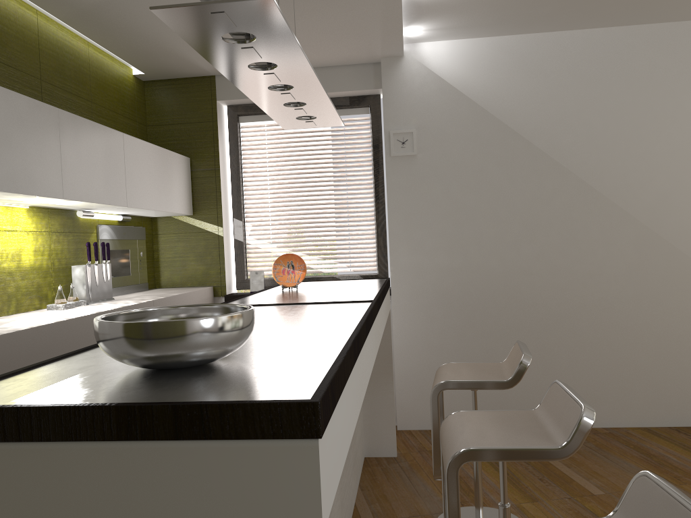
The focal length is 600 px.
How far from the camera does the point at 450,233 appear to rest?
13.9 ft

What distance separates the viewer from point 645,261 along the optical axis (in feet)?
13.4

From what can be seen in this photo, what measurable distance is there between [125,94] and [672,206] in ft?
12.7

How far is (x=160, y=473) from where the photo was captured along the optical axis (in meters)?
0.88

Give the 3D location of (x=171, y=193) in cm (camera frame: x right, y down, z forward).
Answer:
(-120, -45, 413)

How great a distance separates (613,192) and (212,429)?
389cm

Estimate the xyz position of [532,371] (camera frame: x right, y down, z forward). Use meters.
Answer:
(1.31, 0.79, 4.20)

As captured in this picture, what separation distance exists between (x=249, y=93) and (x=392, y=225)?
2.03 meters

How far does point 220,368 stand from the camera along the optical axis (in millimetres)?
1141

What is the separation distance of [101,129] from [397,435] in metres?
2.74

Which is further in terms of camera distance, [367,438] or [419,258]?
[419,258]

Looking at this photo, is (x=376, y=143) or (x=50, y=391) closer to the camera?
(x=50, y=391)

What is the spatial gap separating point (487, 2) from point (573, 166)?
129 cm

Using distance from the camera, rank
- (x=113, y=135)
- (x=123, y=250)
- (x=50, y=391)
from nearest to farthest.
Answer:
1. (x=50, y=391)
2. (x=113, y=135)
3. (x=123, y=250)

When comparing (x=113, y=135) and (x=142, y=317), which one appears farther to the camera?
(x=113, y=135)

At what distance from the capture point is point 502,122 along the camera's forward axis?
417cm

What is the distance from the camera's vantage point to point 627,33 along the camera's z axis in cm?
407

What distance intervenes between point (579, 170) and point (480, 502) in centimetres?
241

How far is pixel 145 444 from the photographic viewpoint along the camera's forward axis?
881 mm

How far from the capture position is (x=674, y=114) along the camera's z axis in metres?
4.05

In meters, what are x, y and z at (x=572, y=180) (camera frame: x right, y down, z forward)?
(1.57, -0.54, 4.13)

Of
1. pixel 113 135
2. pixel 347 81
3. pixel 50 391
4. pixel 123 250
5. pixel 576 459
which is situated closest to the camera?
pixel 50 391

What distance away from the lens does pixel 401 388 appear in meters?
4.30
